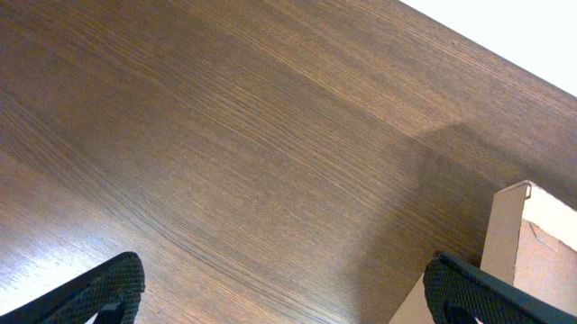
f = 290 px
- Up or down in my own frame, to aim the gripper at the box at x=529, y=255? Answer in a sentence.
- It's down in the gripper's frame.
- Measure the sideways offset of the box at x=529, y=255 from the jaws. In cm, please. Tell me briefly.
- Should be 25.3 centimeters to the right.
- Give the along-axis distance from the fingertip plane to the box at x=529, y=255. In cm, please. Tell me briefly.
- Estimated 16.2 centimeters.
